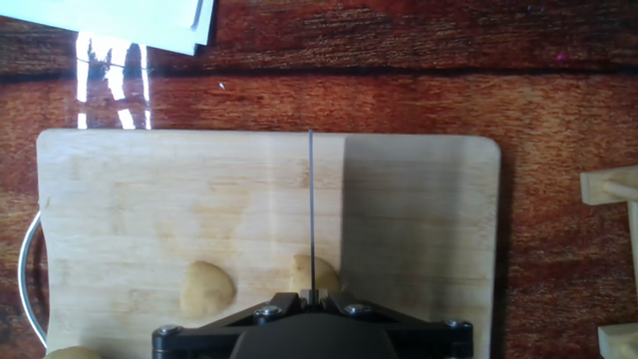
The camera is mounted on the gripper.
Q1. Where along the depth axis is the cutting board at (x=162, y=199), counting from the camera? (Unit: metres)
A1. About 0.330 m from the camera.

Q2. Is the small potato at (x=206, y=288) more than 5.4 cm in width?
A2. no

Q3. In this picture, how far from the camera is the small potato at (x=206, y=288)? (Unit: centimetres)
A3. About 32.2 cm from the camera.

